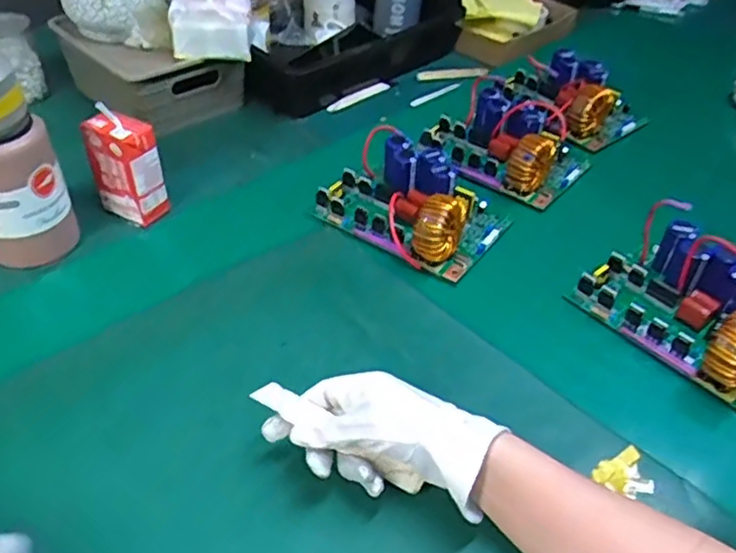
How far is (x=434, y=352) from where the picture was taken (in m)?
0.585

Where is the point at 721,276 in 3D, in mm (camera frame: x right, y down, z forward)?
(343, 0, 626)

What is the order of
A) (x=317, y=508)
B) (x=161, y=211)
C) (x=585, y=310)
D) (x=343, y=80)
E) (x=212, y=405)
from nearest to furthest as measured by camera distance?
1. (x=317, y=508)
2. (x=212, y=405)
3. (x=585, y=310)
4. (x=161, y=211)
5. (x=343, y=80)

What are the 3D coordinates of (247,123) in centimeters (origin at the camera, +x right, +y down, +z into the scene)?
(-16.1, -20.3, 86.2)

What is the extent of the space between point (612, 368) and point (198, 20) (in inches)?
23.64

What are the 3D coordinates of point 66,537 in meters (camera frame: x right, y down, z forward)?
(-0.203, 0.176, 0.435)

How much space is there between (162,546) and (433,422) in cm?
19.8

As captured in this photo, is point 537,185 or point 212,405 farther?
point 537,185

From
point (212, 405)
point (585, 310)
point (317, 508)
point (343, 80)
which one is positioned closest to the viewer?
point (317, 508)

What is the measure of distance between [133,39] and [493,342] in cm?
59.9

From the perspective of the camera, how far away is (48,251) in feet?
2.095

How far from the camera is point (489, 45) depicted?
104.2cm

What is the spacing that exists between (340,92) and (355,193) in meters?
0.236

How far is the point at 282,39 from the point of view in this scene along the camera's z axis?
1.029m

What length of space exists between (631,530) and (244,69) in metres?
0.714

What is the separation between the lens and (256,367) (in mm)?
559

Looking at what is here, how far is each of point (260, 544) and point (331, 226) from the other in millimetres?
363

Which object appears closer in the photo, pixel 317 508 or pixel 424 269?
pixel 317 508

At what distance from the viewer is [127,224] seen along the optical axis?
2.317ft

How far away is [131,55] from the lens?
2.607ft

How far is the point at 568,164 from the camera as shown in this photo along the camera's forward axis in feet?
2.612

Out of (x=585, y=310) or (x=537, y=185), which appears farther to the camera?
(x=537, y=185)

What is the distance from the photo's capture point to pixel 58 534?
436 mm
